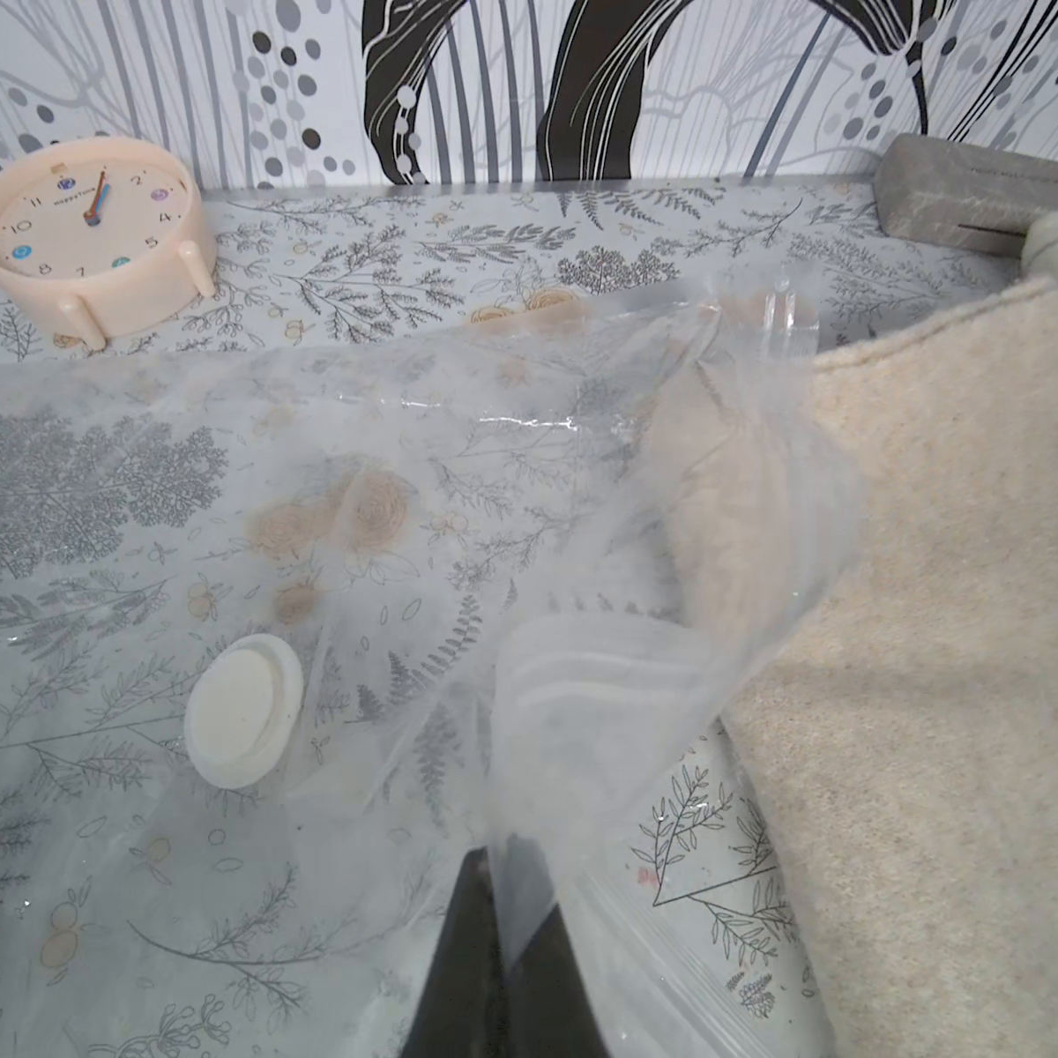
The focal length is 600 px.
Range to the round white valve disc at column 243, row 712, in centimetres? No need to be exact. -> 27 centimetres
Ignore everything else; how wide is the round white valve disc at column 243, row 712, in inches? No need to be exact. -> 2 inches
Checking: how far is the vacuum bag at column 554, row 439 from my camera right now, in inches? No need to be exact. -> 13 inches
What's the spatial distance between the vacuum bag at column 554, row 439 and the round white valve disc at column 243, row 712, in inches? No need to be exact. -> 8 inches
